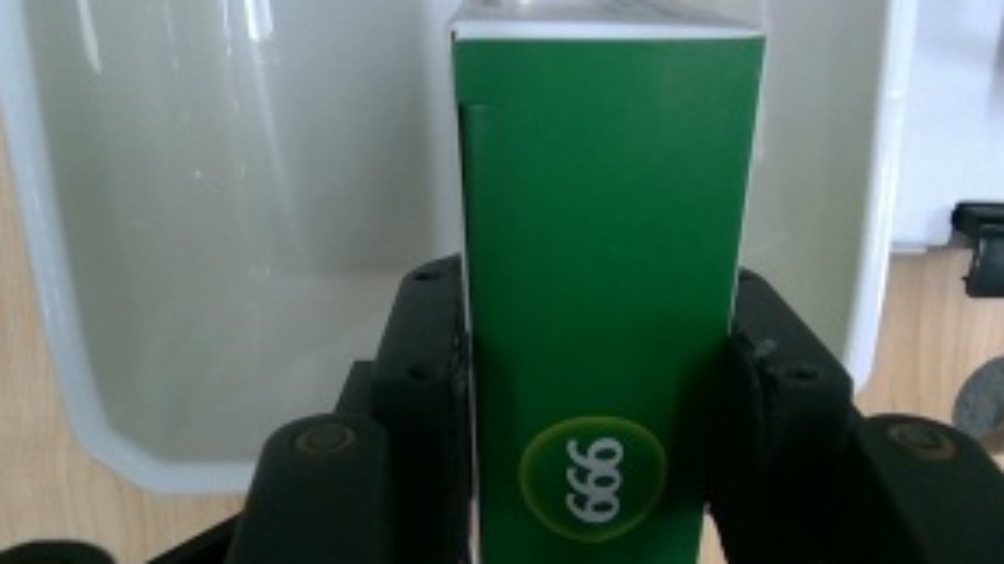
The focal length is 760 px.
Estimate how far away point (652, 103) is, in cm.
7.6
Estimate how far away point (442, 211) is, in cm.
28.1
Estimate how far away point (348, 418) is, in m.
0.08
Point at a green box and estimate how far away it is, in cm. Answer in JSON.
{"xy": [606, 78], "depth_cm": 7.5}
